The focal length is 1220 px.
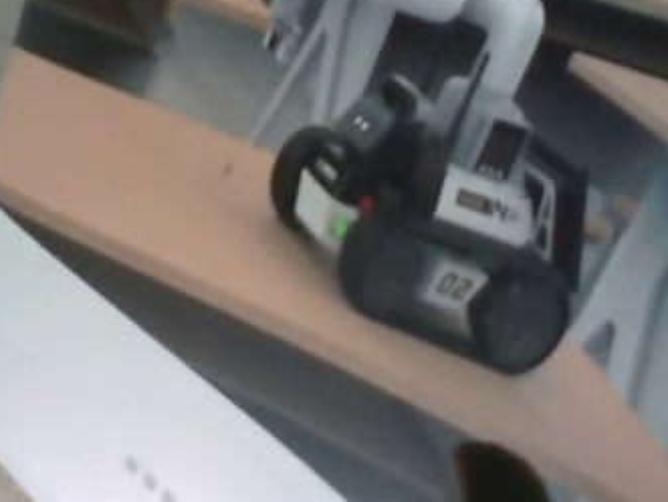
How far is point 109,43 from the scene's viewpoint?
23.8 cm

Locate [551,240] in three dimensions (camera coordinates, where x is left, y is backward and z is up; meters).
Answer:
(-0.032, -0.185, 0.002)

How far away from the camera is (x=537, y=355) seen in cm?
18.7

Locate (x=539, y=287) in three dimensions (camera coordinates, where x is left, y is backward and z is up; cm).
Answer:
(-3.0, -18.5, -0.5)

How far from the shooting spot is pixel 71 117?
0.24m

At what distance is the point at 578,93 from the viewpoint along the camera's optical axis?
0.601 ft

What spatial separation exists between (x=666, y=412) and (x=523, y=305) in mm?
25

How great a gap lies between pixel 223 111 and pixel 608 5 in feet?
0.23

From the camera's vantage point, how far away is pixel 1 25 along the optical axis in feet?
0.96

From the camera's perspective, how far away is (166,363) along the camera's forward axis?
0.23m

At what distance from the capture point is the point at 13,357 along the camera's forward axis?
0.27 meters

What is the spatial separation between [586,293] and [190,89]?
8.3 cm

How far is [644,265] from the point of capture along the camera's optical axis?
0.18 meters

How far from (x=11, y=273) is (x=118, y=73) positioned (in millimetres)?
56

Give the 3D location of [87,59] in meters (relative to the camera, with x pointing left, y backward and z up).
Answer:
(0.049, -0.242, 0.039)

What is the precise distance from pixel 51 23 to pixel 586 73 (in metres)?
0.12

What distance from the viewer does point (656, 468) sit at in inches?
6.97

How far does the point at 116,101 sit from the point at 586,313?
10.3cm
